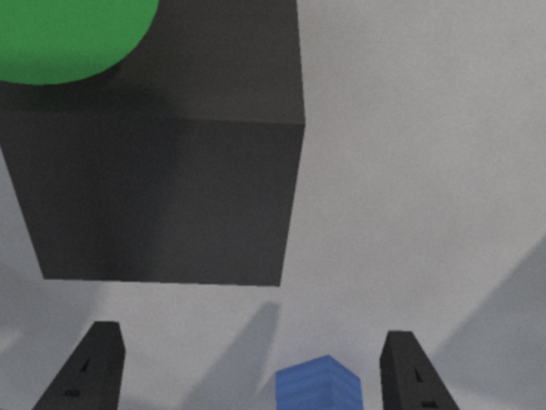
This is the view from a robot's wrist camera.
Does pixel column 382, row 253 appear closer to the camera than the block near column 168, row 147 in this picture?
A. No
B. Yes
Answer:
A
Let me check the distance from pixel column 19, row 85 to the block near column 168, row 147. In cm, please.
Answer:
2.1 centimetres
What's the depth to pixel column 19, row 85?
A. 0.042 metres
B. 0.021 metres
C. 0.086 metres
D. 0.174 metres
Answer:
C
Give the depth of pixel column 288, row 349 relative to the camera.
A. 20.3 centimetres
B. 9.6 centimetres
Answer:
A
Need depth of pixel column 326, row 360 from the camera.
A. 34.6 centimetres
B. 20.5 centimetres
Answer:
B
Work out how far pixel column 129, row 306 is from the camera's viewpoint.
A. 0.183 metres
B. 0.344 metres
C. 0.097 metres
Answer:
A
